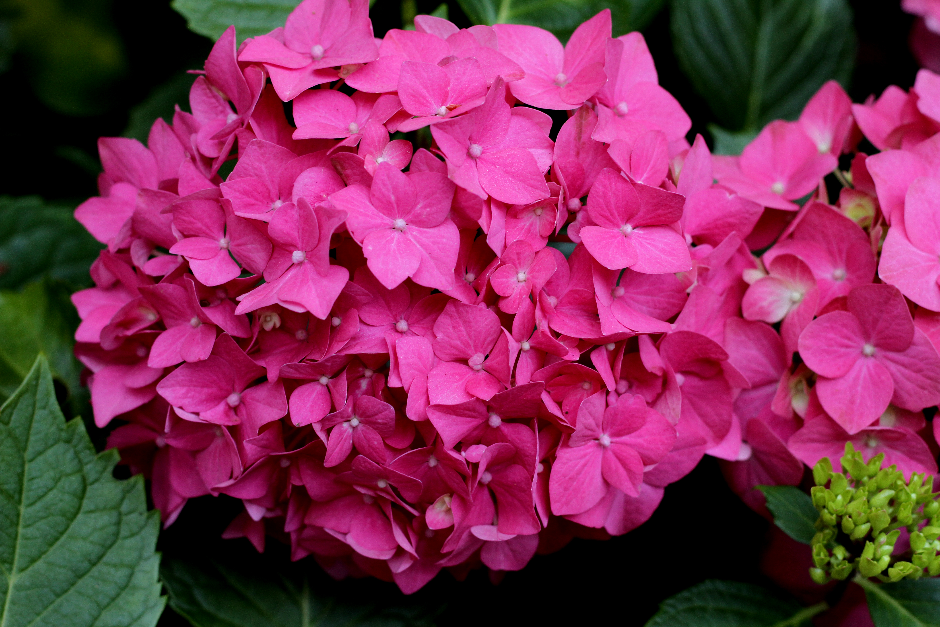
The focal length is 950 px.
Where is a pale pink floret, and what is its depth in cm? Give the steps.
Pixel: (404, 226)
Edges: (372, 182), (451, 286)
Size in the image = sqrt((451 - 372)^2 + (286 - 182)^2) = 131 px
Real size ≈ 3.9 cm
Depth = focal length * real size / size in the image = 950 * 3.9 / 131 = 28.3 cm
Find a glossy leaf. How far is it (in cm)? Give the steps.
Pixel: (791, 510)
Edges: (771, 485), (812, 539)
Size in the image = sqrt((812 - 771)^2 + (539 - 485)^2) = 68 px
Real size ≈ 2.3 cm
Depth = focal length * real size / size in the image = 950 * 2.3 / 68 = 32.1 cm
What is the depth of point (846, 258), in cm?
33.3
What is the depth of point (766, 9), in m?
0.460
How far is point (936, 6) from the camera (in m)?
0.467
